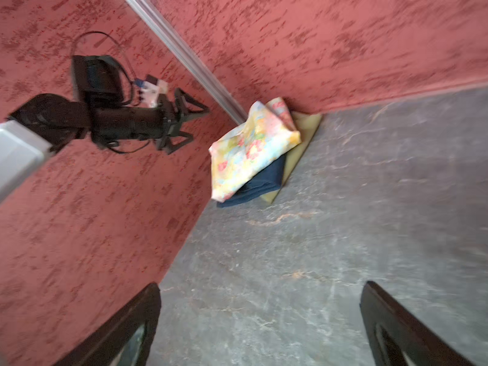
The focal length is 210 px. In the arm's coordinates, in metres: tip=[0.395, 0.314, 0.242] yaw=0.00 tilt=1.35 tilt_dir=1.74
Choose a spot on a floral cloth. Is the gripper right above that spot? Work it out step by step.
Floral cloth: at (260, 140)
Spot straight below the gripper: below the image
Error right in the image ≈ -0.083 m
Error up in the image ≈ 0.342 m
Image right, in the arm's axes = (cos(yaw), sin(yaw)) = (cos(0.00), sin(0.00)) = (1.000, 0.000)
Image up, in the arm's axes = (-sin(yaw), cos(yaw)) = (0.000, 1.000)
Move = error right · image right + error up · image up = -0.083 · (1.000, 0.000) + 0.342 · (0.000, 1.000) = (-0.083, 0.342) m
Goal = tip + move = (0.395, 0.314) + (-0.083, 0.342) = (0.312, 0.656) m
Distance to move = √((-0.083)² + 0.342²) = 0.352 m
Lined up (within 0.02 m)? 0.352 ≥ 0.02, so no
